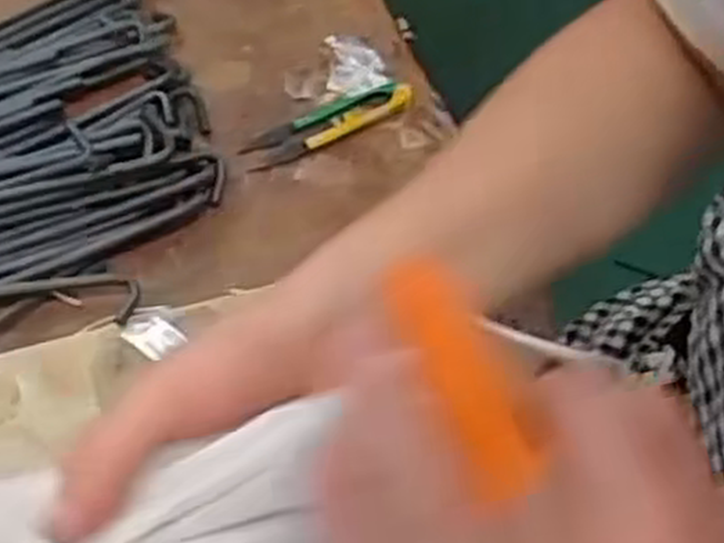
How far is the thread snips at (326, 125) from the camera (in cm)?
58.6
